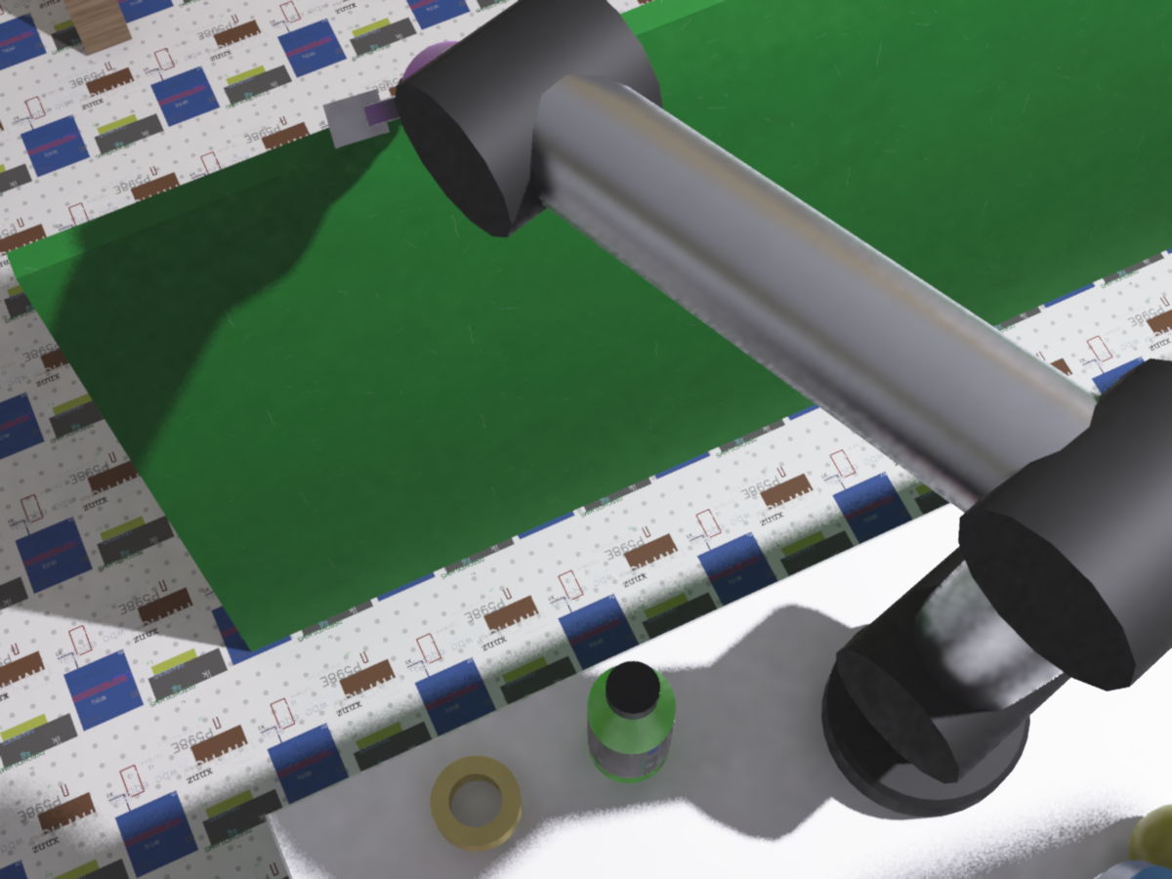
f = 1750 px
Operator: Work out how far point x=1005, y=729 is from the camera's viewpoint. Measure in m.
Robot: 0.93
Operator: Which is closer to where the photo was taken from, point x=381, y=96 or the bottle @ x=630, y=722?
Robot: bottle @ x=630, y=722
Operator: What's the length of the vector from point x=1006, y=758 to point x=211, y=745 in m?
Robot: 0.97
Operator: I'd like the distance from the camera to point x=372, y=732. Measure in m.
Robot: 1.77
Operator: I want to know how far point x=211, y=745 is from the camera. Measure in m.
Robot: 1.77
Operator: Quick one: depth of point x=516, y=119 in m?
Robot: 0.84
